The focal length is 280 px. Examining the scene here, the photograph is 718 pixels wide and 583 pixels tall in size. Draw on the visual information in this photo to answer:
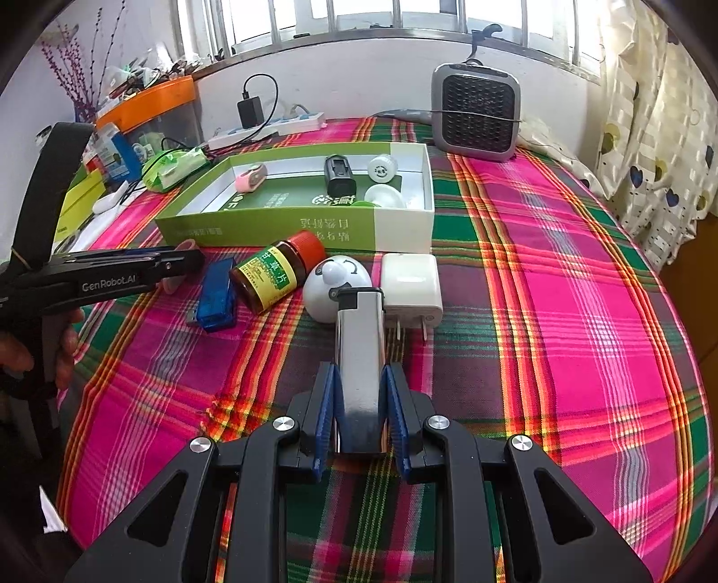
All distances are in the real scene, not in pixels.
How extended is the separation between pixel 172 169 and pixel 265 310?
335 millimetres

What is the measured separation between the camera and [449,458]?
0.061m

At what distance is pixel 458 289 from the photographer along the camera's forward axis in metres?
0.161

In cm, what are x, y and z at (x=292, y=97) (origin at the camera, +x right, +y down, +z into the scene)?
(-14.9, -47.0, 50.2)

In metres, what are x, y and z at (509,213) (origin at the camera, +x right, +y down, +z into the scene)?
(0.139, -0.079, 0.215)

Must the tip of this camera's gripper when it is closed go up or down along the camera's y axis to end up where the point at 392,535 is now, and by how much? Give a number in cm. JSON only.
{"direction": "down", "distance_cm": 5.6}

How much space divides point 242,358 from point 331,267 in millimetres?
70

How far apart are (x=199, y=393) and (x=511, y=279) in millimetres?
202

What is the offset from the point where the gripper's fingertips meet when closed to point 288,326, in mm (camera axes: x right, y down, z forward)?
(-40, -22, 24)

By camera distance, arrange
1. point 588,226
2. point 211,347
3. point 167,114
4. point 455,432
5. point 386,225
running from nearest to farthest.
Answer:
point 455,432 → point 211,347 → point 386,225 → point 588,226 → point 167,114

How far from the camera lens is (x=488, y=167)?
0.952 feet

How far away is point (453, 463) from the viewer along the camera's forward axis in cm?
6.0

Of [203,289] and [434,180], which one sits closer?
[203,289]

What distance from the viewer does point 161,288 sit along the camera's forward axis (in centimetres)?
18.7

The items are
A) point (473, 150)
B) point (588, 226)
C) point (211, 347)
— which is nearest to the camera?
point (211, 347)

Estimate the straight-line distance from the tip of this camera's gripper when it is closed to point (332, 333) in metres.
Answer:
0.030

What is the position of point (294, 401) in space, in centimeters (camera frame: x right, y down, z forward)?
(-2.2, 3.6, 9.3)

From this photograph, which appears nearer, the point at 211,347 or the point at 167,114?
the point at 211,347

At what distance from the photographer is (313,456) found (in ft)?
0.228

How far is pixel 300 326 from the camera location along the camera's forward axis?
15.3cm

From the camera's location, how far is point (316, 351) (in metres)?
0.141

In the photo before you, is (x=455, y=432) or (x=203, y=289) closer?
(x=455, y=432)

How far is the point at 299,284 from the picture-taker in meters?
0.164

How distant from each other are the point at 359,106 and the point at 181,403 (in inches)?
24.60

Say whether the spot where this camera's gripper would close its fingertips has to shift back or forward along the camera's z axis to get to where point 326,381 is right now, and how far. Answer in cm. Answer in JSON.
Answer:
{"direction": "back", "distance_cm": 2.7}

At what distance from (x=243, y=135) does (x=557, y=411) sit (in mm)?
620

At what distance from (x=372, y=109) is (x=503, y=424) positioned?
62.3cm
